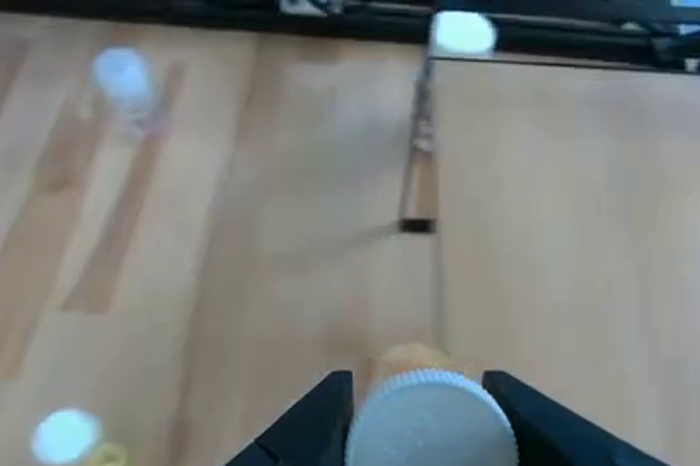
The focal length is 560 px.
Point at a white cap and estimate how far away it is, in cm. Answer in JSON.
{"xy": [434, 461], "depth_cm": 8.1}
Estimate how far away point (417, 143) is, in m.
0.432
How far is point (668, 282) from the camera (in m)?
0.222
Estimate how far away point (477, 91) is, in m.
0.263
